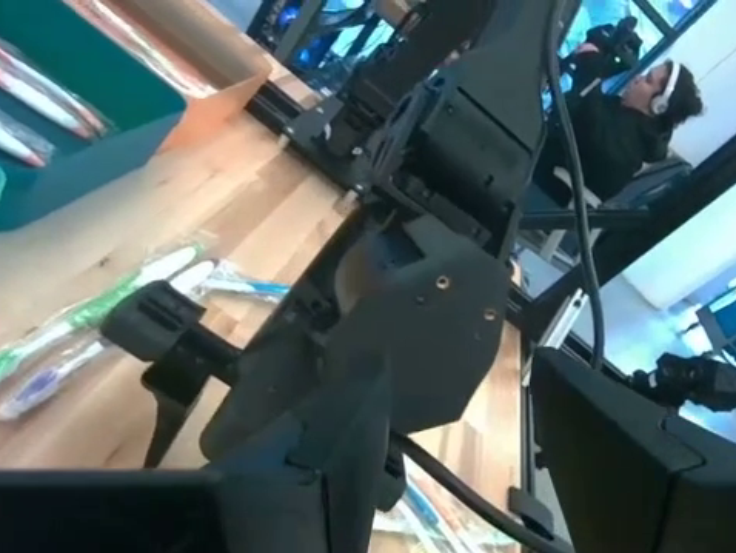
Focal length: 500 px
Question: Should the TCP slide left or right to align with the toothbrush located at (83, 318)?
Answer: Left

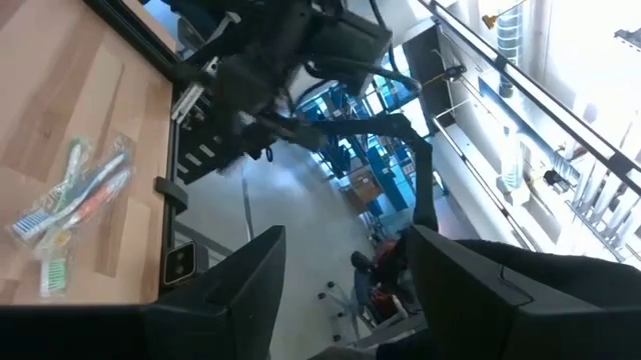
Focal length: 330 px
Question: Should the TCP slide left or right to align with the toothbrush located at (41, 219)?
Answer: Left

